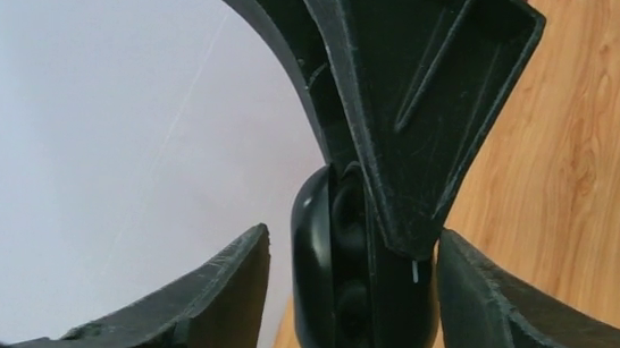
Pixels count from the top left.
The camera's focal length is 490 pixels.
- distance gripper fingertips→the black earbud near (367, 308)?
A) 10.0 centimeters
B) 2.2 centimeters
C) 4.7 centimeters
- B
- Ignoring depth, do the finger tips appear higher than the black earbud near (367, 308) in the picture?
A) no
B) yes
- B
